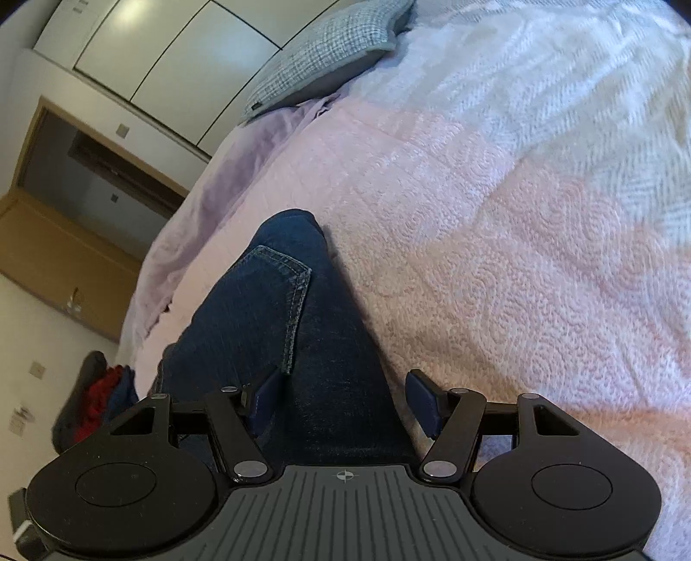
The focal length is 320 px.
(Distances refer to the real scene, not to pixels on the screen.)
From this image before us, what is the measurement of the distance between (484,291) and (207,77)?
71.87 inches

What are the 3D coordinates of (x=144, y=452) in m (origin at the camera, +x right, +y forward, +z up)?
(-0.042, 0.055, -0.034)

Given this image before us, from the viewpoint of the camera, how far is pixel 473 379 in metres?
0.13

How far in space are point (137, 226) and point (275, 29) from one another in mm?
1768

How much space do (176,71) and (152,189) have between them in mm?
1058

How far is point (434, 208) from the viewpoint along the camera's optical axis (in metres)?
0.20

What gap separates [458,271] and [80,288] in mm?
1846

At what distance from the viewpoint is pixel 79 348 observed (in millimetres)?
1291

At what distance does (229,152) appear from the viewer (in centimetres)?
62.8

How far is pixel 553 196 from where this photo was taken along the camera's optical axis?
13.4cm

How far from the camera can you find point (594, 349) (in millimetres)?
91

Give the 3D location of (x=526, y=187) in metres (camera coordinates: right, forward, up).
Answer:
(0.106, 0.151, 0.060)

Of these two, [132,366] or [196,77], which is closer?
[132,366]

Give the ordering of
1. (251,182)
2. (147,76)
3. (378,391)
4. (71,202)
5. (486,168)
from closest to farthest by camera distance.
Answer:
(378,391)
(486,168)
(251,182)
(147,76)
(71,202)

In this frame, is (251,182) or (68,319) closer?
(251,182)

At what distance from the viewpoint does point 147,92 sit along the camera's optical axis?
1.26 metres

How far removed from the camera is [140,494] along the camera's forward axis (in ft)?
0.14
